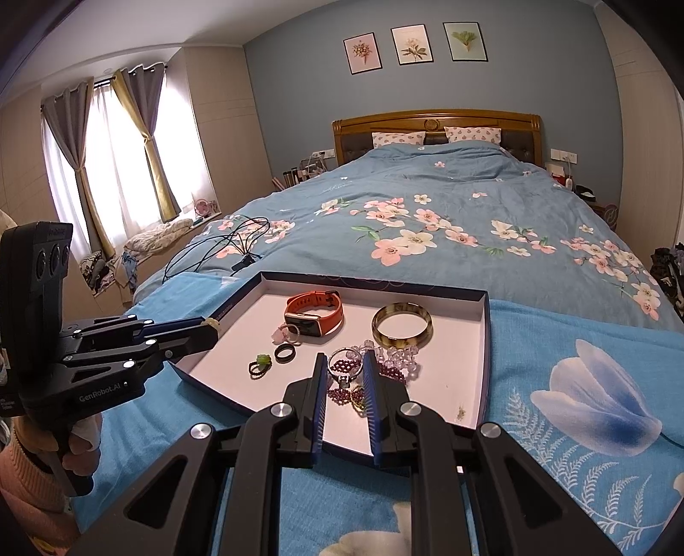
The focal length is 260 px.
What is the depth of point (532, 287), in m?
0.384
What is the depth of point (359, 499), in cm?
13.6
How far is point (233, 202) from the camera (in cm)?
240.7
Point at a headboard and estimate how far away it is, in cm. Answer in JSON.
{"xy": [521, 134], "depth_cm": 134.4}
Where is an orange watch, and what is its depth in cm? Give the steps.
Pixel: (312, 325)
Edges: (284, 314), (342, 313)
Size in the image = √((342 − 284)² + (314 − 313)²) = 58 px
True size ≈ 6.3 cm
Distance from the camera = focal length × true size ÷ size in the image = 260 × 6.3 ÷ 58 = 28.2 cm
